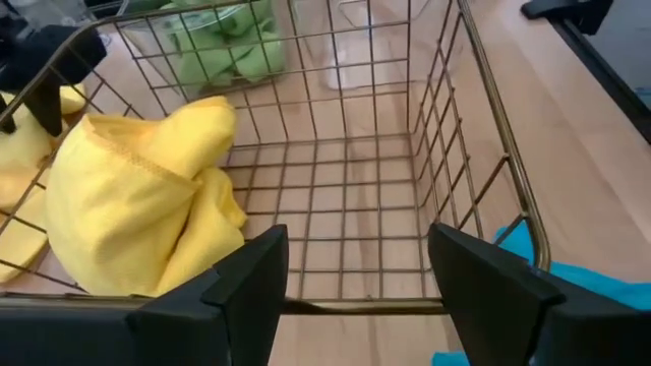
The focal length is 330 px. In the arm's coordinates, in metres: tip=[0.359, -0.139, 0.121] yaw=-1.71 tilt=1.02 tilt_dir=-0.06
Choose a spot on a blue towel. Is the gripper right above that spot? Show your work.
Blue towel: at (632, 294)
Going straight down, the gripper lands at: (370, 340)
Offset right in the image ≈ 0.144 m
Offset up in the image ≈ 0.011 m
Image right, in the arm's axes = (cos(yaw), sin(yaw)) = (cos(-1.71), sin(-1.71)) = (-0.139, -0.990)
Image up, in the arm's axes = (-sin(yaw), cos(yaw)) = (0.990, -0.139)
Move = offset right * image right + offset up * image up = 0.144 * (-0.139, -0.990) + 0.011 * (0.990, -0.139) = (-0.009, -0.144) m
Target = tip + move = (0.359, -0.139) + (-0.009, -0.144) = (0.350, -0.283) m
Length of the move = sqrt((-0.009)^2 + (-0.144)^2) = 0.144 m
Lined up (within 0.02 m)? 0.144 >= 0.02, so no
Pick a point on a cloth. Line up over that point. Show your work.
Cloth: at (145, 219)
Going straight down, the gripper lands at: (370, 340)
Offset right in the image ≈ -0.130 m
Offset up in the image ≈ 0.056 m
Image right, in the arm's axes = (cos(yaw), sin(yaw)) = (cos(-1.71), sin(-1.71)) = (-0.139, -0.990)
Image up, in the arm's axes = (-sin(yaw), cos(yaw)) = (0.990, -0.139)
Move = offset right * image right + offset up * image up = -0.130 * (-0.139, -0.990) + 0.056 * (0.990, -0.139) = (0.074, 0.121) m
Target = tip + move = (0.359, -0.139) + (0.074, 0.121) = (0.433, -0.018) m
Length of the move = sqrt(0.074^2 + 0.121^2) = 0.142 m
Lined up before moving (within 0.02 m)? 0.142 >= 0.02, so no
